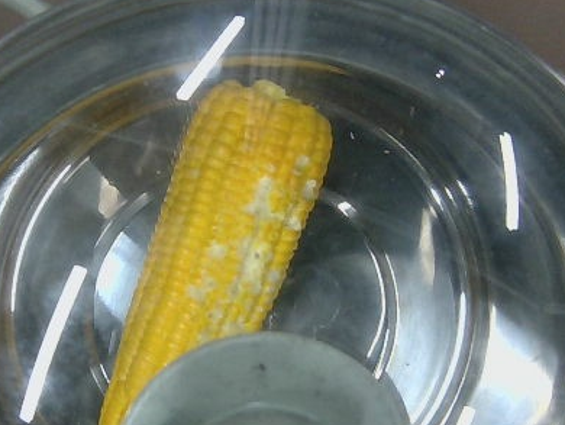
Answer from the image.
Query: Which has the larger distance to the camera, the spot at (120, 131) or the spot at (280, 22)?
Result: the spot at (120, 131)
Query: Give the depth of the corn at (213, 279) relative to the camera. (Unit: cm)
Result: approx. 22.7 centimeters
Query: Distance of the spot at (200, 273) from the lens? (Unit: cm)
Result: approx. 22.7 centimeters
Query: i need the depth for the spot at (38, 264)
(Unit: cm)
Result: approx. 25.6 centimeters
Query: Compute the depth of the spot at (118, 377) in camera coordinates. (Unit: cm)
Result: approx. 24.3 centimeters
